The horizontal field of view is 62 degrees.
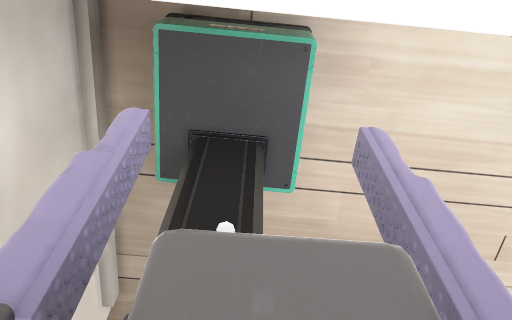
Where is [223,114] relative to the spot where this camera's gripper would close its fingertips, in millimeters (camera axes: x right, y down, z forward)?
(-84, -109, 934)

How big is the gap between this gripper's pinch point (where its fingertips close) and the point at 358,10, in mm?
213

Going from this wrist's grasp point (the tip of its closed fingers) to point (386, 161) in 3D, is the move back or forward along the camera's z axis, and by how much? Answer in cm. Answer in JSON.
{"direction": "back", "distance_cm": 2.7}

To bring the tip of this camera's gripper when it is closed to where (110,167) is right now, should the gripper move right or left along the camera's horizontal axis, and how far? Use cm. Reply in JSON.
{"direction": "left", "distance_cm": 4.1}

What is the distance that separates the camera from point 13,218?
0.940 metres

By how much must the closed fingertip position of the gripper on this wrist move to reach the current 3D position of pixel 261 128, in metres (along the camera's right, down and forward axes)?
(0.015, -0.074, 0.950)

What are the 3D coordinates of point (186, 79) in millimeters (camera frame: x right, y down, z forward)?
(-174, -202, 1062)

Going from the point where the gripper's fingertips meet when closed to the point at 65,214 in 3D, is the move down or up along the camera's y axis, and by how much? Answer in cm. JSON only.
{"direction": "down", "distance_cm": 2.2}

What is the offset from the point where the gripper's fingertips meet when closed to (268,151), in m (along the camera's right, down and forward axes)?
(0.035, -0.014, 0.980)

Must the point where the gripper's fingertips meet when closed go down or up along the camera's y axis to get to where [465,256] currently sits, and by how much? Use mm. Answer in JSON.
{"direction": "down", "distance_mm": 32}

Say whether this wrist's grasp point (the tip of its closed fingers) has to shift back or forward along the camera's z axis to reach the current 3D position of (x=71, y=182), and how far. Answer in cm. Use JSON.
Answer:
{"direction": "back", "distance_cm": 5.6}

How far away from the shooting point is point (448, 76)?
4.239ft

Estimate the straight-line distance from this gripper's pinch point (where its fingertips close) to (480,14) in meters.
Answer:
0.263

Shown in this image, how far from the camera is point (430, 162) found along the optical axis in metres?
1.426

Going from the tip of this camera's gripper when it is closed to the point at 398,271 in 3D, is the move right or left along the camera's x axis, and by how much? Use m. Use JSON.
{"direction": "right", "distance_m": 0.017}

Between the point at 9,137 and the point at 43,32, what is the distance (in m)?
0.273

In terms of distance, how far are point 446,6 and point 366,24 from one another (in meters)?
0.952

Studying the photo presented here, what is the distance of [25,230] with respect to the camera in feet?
0.311

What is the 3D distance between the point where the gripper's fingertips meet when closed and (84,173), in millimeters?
71

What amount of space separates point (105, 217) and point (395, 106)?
1328mm
